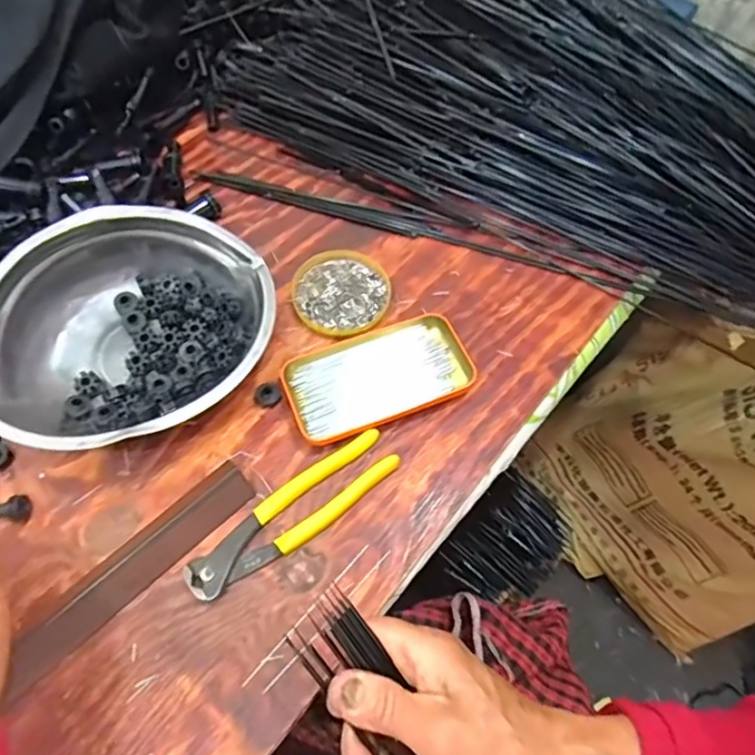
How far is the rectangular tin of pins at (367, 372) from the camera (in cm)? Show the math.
Edge pixels: (291, 411), (464, 347)
Real span across the line of sight: about 14.6 cm
Span in pixels = sqrt((464 - 291)^2 + (411 - 347)^2) = 184 px
Focal length: about 600 px
Depth = focal length * real span / span in pixels = 600 * 14.6 / 184 = 47.6 cm
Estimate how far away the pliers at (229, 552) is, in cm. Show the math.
Edge pixels: (191, 592), (380, 432)
Real span across the line of sight: about 17.3 cm
Span in pixels = sqrt((380 - 191)^2 + (592 - 432)^2) = 248 px
Depth = focal length * real span / span in pixels = 600 * 17.3 / 248 = 41.9 cm
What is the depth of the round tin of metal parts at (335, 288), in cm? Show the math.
Edge pixels: (291, 294), (391, 294)
Real span across the line of sight: about 8.7 cm
Span in pixels = 391 - 291 = 100 px
Depth = focal length * real span / span in pixels = 600 * 8.7 / 100 = 52.2 cm
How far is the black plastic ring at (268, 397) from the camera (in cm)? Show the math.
Edge pixels: (253, 395), (282, 395)
Real span across the line of sight: about 2.3 cm
Span in pixels = 282 - 253 = 29 px
Depth = focal length * real span / span in pixels = 600 * 2.3 / 29 = 47.6 cm
